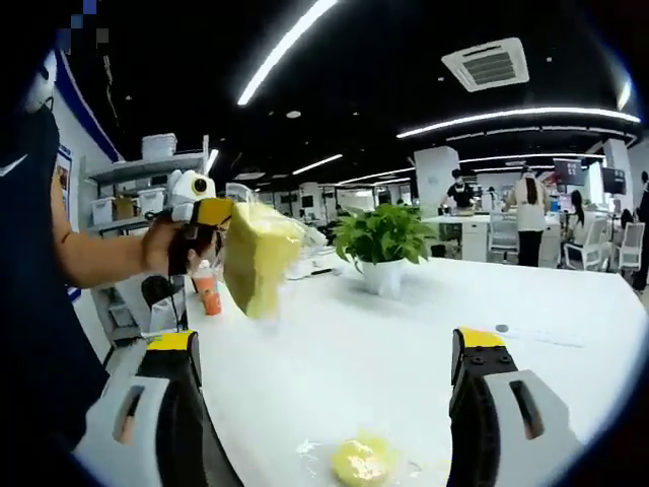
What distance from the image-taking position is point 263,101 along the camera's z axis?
2550mm

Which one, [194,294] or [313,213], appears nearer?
[194,294]

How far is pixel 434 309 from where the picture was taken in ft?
1.816

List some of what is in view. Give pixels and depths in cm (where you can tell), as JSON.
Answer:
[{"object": "bare forearm", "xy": [100, 254]}, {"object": "white table", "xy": [406, 345], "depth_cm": 42.6}, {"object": "potted plant", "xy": [383, 244], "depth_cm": 60.7}]

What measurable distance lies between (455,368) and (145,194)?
88.20 inches

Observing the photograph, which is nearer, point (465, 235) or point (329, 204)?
point (465, 235)

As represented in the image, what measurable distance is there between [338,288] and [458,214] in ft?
11.061

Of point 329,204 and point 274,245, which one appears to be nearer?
point 274,245

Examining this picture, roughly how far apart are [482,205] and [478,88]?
3.155 m

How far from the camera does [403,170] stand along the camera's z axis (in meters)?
5.279

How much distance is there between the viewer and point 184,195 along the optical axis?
253mm

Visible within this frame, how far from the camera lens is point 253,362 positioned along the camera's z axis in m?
0.415

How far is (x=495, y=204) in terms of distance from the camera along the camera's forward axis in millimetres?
3731

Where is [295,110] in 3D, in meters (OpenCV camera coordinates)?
(-0.486, -2.072, 2.943)

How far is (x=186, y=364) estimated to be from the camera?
0.063m

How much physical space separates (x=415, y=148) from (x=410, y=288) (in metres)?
5.464

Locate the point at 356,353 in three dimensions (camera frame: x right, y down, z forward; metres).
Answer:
(0.068, 0.256, 0.429)

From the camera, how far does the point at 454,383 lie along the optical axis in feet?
0.220
